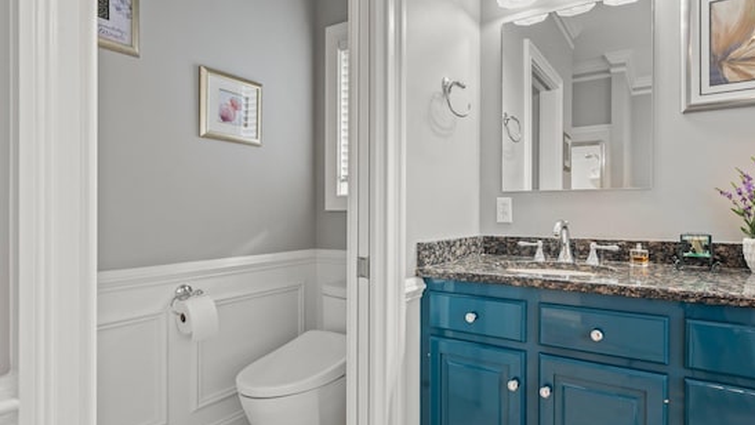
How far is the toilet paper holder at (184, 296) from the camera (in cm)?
196.2
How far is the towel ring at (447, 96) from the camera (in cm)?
183.1
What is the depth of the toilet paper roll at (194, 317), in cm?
189.1
